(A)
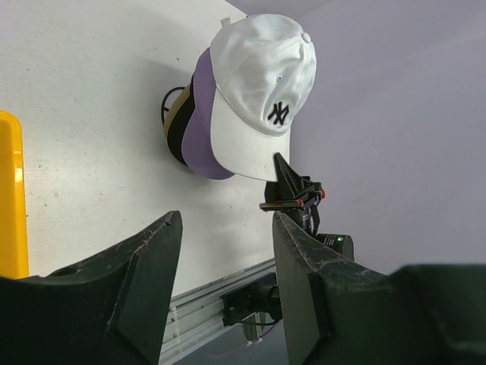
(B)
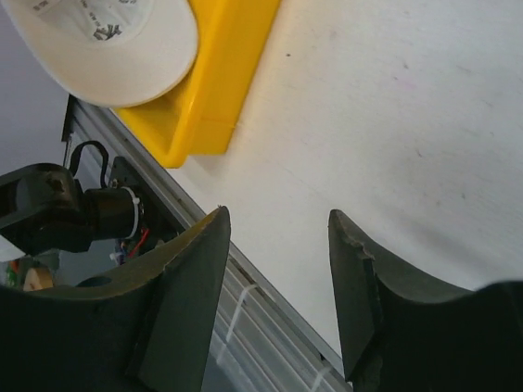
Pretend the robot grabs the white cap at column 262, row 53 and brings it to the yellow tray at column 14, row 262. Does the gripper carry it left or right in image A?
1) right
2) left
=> 2) left
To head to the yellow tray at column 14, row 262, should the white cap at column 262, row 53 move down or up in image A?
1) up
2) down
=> 2) down
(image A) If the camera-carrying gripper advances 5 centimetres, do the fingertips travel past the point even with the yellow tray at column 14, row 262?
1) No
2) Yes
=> 1) No
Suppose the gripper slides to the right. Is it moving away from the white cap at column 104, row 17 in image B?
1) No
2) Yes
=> 2) Yes
